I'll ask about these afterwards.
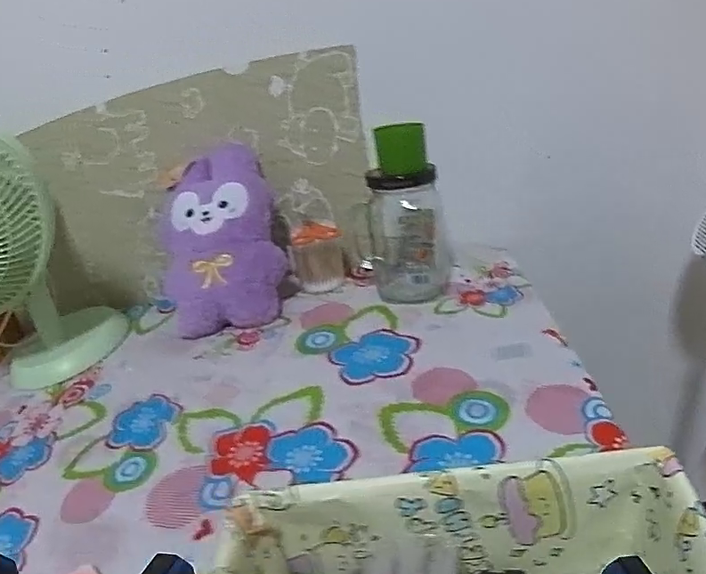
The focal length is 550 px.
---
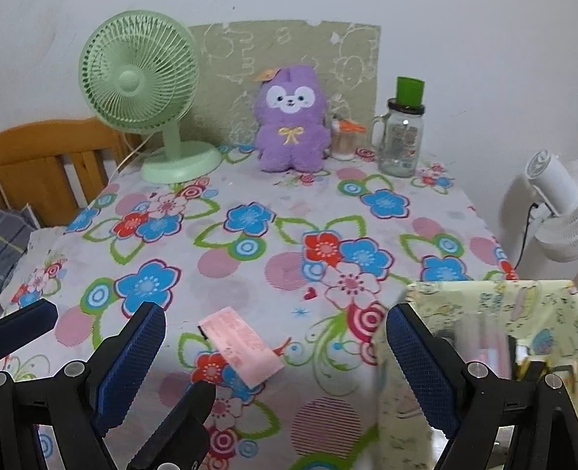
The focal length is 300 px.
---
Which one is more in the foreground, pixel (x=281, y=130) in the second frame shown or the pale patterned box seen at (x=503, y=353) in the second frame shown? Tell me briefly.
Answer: Pretty sure it's the pale patterned box seen at (x=503, y=353) in the second frame shown.
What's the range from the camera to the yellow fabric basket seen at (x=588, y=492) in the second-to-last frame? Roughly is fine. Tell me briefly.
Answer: Approximately 0.21 m.
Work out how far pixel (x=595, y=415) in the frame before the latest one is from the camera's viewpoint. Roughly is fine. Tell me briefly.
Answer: The depth is 0.37 m.
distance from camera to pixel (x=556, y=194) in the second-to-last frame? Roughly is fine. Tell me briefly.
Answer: The camera is 0.68 m from pixel (x=556, y=194) in the second-to-last frame.
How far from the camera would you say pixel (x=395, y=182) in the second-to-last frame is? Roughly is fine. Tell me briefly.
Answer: The depth is 0.53 m.
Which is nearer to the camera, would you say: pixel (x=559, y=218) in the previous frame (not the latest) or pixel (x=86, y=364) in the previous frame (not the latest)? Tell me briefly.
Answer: Looks like pixel (x=86, y=364) in the previous frame (not the latest).
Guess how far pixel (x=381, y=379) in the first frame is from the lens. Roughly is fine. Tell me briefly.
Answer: I'd estimate 0.46 m.
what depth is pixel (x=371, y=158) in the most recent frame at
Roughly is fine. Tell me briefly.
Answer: Roughly 0.61 m from the viewpoint.
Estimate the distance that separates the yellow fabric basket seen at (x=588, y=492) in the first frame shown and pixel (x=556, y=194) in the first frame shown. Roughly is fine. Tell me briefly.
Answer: Looks like 0.54 m.
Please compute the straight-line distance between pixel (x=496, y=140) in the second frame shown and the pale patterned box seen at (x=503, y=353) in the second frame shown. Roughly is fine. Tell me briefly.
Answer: That's roughly 0.66 m.
